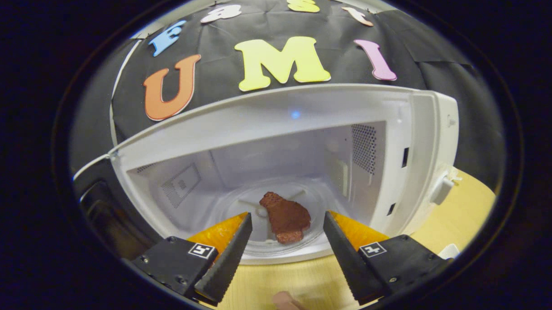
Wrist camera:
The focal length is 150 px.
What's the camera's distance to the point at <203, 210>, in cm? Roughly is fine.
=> Roughly 26 centimeters.
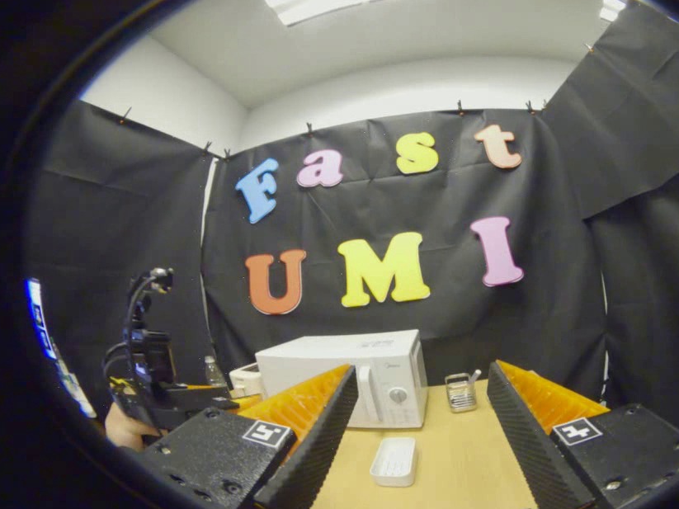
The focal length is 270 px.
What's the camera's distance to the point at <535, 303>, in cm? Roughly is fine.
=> Roughly 81 centimeters.
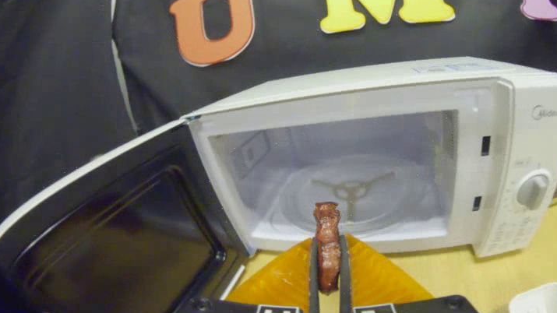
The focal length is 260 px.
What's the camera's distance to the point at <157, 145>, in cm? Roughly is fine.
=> Roughly 24 centimeters.
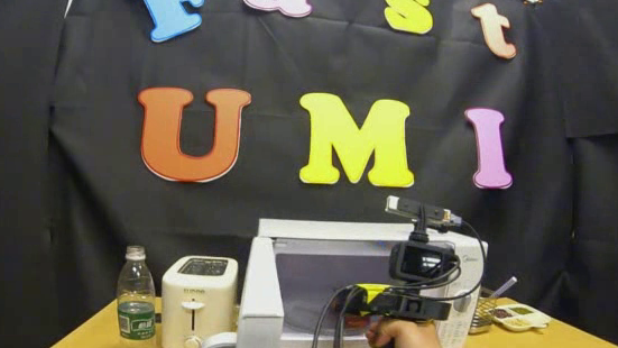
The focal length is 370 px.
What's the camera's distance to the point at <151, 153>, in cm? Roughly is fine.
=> Roughly 89 centimeters.
